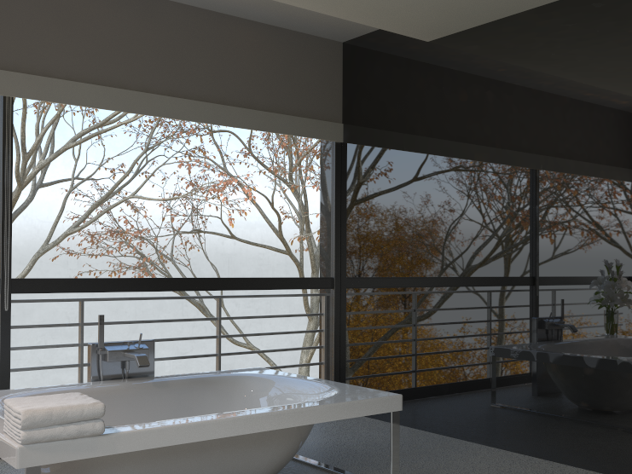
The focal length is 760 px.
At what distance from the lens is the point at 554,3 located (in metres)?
4.65

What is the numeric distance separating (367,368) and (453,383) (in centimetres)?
88

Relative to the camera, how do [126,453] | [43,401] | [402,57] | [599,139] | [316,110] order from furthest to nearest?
[316,110]
[402,57]
[599,139]
[126,453]
[43,401]

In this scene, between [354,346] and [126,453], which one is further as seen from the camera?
[354,346]

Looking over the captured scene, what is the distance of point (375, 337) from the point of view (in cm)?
580

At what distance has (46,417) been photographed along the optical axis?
2756mm

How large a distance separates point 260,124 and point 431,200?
1.39 m

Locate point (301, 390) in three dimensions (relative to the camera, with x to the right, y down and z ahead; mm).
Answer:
(-83, 877, 4309)

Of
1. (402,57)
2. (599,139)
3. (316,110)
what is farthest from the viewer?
(316,110)

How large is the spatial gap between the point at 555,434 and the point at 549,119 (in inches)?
74.8

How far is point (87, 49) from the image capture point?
4.87 metres

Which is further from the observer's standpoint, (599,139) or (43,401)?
(599,139)

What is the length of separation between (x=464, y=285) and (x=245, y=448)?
2.15m

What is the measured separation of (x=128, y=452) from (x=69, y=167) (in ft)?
12.4

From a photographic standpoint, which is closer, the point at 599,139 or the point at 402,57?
the point at 599,139

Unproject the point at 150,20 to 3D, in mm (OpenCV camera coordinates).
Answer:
(-1124, -1467, 5156)

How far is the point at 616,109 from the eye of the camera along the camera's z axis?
431cm

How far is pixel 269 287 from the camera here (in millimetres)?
5738

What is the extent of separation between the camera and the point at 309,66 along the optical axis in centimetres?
600

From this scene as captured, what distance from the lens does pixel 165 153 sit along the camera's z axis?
702cm

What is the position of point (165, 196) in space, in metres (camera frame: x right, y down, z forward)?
(-1.38, -0.37, 6.92)

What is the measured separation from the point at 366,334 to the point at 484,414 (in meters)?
1.23

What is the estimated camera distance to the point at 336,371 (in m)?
6.09
